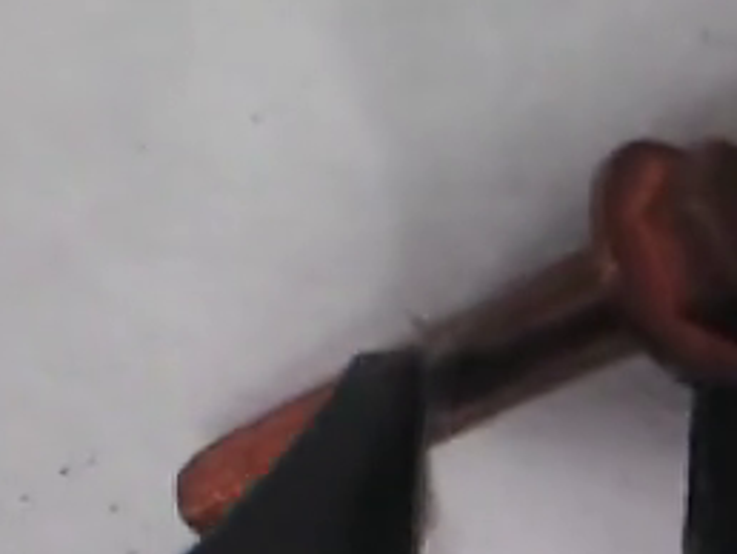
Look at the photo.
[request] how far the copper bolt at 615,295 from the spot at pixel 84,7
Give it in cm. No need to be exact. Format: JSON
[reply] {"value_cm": 5}
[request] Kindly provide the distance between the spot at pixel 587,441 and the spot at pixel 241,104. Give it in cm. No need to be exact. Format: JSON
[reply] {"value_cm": 4}
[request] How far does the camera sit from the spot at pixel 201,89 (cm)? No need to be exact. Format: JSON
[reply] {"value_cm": 13}
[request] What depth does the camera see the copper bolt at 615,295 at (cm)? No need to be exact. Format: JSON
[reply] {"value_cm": 11}
